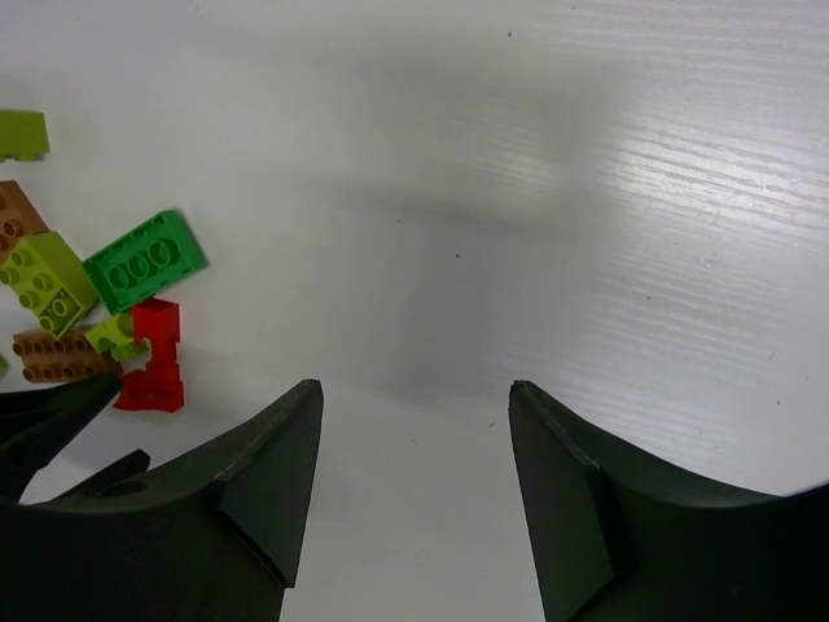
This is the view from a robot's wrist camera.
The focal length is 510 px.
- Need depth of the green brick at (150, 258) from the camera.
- 24.8 centimeters.
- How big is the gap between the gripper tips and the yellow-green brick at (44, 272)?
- 22.8 centimeters.
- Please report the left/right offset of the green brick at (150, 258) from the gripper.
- 13.0 centimeters to the left.
